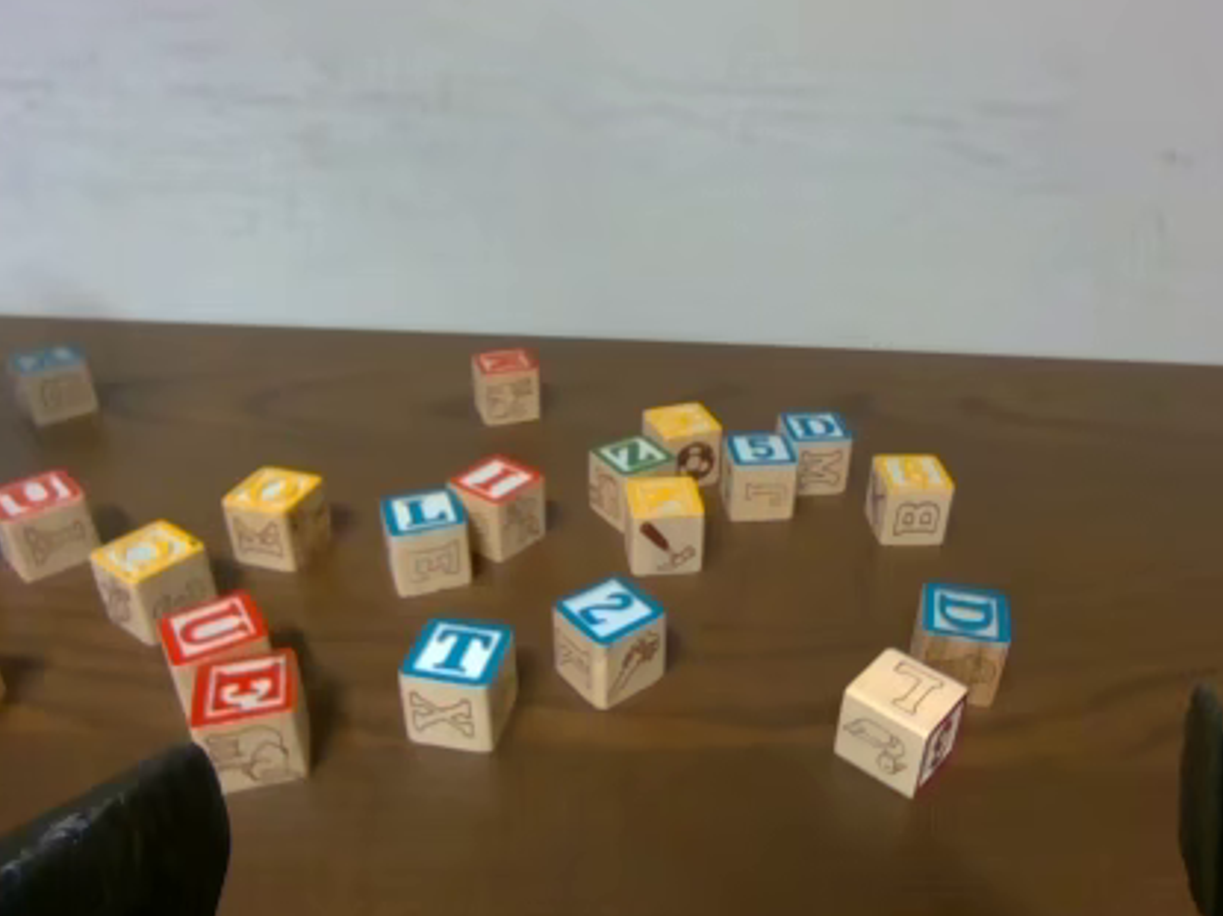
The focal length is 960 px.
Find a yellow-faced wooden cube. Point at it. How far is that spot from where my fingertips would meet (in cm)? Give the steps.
Where the fingertips would meet: at (693, 836), depth ~ 9.5 cm
Yellow-faced wooden cube: at (151, 566), depth ~ 34.5 cm
Ahead = object depth - fingertip depth = 34.5 - 9.5 = 25.0 cm
Right of the fingertips ~ -19.7 cm
Down from the fingertips ~ -0.5 cm
Total distance = sqrt(ahead**2 + right**2 + down**2) = sqrt(25.0**2 + (-19.7)**2 + (-0.5)**2) = 31.8 cm
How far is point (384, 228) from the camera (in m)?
0.585
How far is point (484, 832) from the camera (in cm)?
29.3
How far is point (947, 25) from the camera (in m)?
0.533
